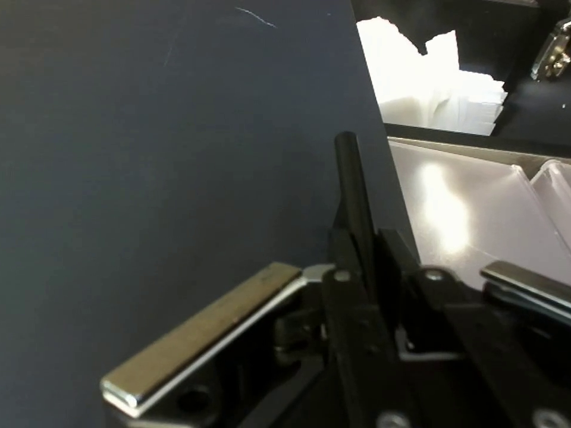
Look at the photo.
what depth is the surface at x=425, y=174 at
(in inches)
12.6 in
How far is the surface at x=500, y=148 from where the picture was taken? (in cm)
33.6 cm
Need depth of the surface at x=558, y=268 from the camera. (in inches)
11.1 in
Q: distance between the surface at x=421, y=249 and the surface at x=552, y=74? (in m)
0.423 m
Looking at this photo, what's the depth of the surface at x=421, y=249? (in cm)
28.5 cm
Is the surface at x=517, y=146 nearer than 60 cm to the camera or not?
yes
